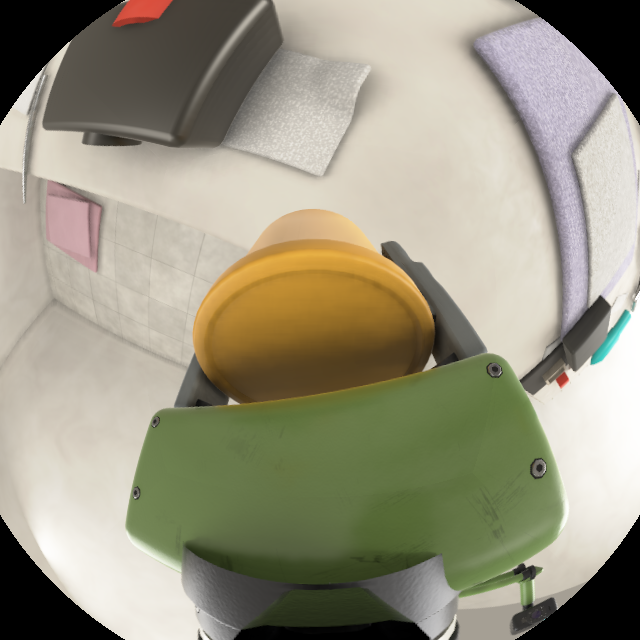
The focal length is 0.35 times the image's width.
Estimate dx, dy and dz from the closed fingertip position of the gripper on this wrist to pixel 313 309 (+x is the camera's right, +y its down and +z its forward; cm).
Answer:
(0.2, 2.7, -7.8)

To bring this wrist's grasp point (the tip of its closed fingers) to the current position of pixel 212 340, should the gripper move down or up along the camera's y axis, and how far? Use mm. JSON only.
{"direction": "down", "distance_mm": 37}

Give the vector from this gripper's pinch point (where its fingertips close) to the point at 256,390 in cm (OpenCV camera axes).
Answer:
(-2.4, 6.1, -5.1)

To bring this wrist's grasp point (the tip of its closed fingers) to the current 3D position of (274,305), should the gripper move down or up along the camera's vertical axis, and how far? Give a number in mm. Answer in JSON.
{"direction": "down", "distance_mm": 26}

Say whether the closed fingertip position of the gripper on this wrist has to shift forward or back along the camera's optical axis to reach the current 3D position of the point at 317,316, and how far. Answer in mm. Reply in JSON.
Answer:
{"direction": "back", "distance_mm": 77}

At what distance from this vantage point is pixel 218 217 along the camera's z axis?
213 mm

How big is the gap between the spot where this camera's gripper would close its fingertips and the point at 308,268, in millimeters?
91

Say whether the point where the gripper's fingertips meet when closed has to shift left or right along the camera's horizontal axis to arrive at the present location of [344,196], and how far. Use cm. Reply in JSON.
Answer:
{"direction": "right", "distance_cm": 2.9}

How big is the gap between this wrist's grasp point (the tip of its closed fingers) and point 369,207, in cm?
12.7

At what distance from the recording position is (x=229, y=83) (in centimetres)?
8.9

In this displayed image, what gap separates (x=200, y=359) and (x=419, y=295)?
78 mm

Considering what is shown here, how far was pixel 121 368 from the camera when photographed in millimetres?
1232

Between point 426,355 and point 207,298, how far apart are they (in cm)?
7.7

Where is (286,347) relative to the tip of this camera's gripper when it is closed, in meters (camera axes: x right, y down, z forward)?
(-0.008, 0.040, -0.068)

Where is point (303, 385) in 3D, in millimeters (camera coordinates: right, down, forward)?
(-7, 27, 89)

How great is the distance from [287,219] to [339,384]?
3.15 inches

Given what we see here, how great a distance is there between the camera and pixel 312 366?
81 millimetres

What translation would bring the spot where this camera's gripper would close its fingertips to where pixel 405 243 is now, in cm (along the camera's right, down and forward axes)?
(10.4, -5.9, 9.9)

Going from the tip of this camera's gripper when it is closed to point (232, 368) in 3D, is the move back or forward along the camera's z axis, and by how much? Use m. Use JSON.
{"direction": "back", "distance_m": 0.061}

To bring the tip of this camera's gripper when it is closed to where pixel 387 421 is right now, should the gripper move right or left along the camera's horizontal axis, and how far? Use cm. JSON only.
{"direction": "right", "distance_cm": 1.7}
